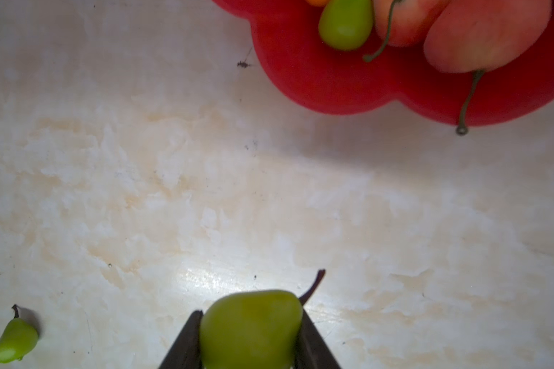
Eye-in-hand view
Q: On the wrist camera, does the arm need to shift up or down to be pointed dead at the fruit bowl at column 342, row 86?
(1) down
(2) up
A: (2)
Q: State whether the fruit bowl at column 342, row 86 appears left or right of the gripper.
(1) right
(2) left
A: (1)
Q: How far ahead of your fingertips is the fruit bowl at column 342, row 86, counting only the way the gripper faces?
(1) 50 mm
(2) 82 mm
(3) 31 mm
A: (2)
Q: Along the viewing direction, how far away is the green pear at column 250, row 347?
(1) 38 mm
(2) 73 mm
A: (2)
